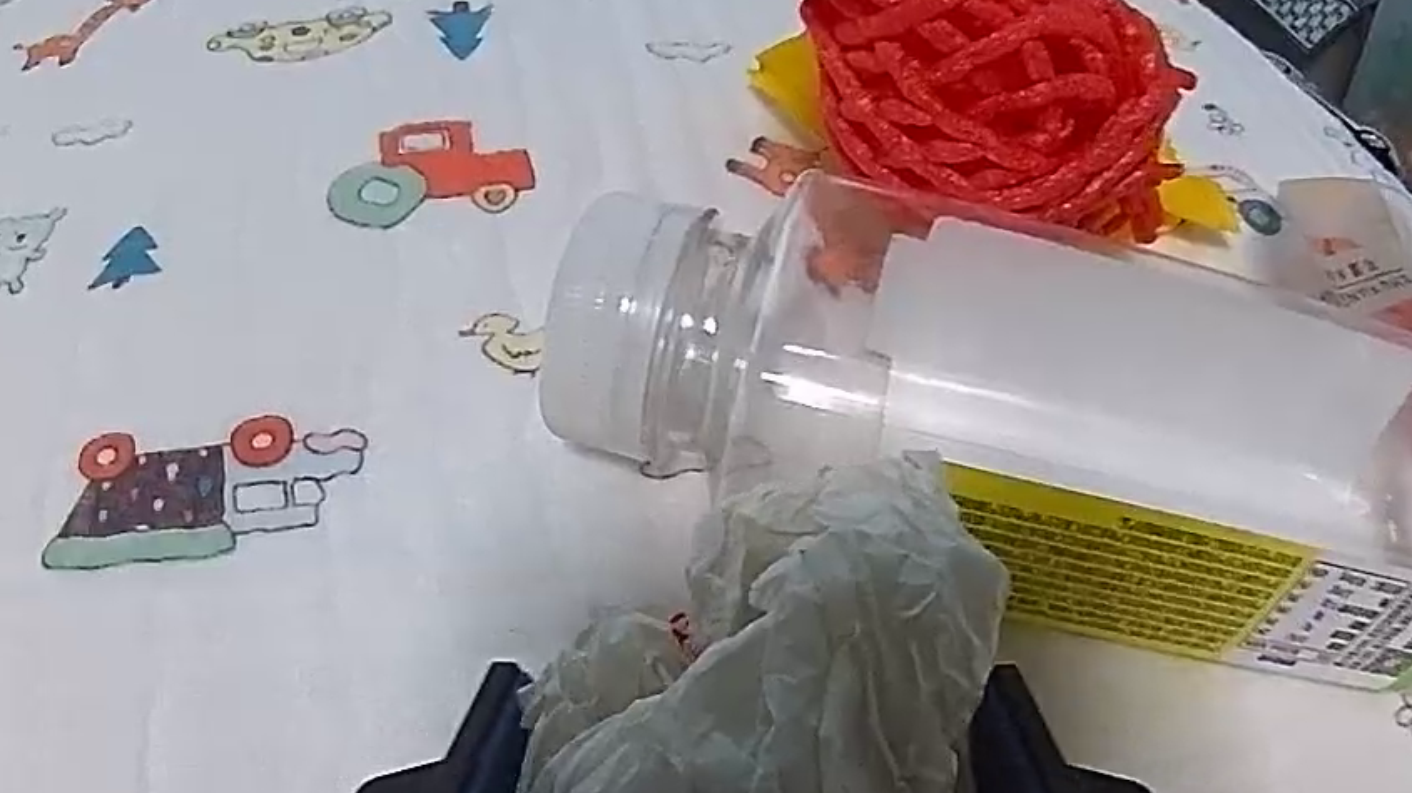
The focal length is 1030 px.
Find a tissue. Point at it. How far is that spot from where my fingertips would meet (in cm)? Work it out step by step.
Where the fingertips would meet: pixel (743, 699), depth ≈ 13.1 cm
Tissue: pixel (762, 767), depth ≈ 9.4 cm
Forward = object depth - fingertip depth = 9.4 - 13.1 = -3.7 cm
Right of the fingertips ≈ 0.2 cm
Down from the fingertips ≈ -0.3 cm
Distance = √(forward² + right² + down²) = √((-3.7)² + 0.2² + (-0.3)²) = 3.7 cm
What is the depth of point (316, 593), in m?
0.15
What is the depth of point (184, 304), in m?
0.18
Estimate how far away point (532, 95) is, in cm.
23.2
